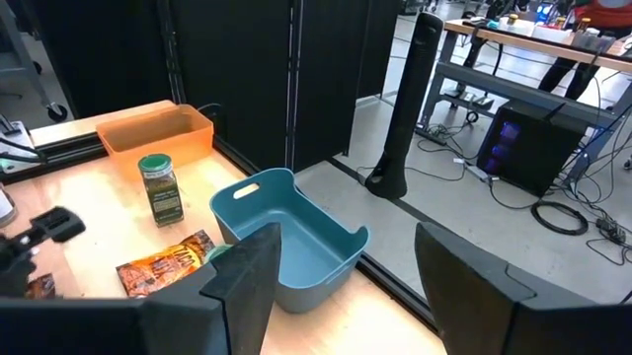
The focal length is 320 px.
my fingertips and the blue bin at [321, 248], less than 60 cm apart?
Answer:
yes
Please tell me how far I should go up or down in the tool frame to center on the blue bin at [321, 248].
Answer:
down: 21.3 cm
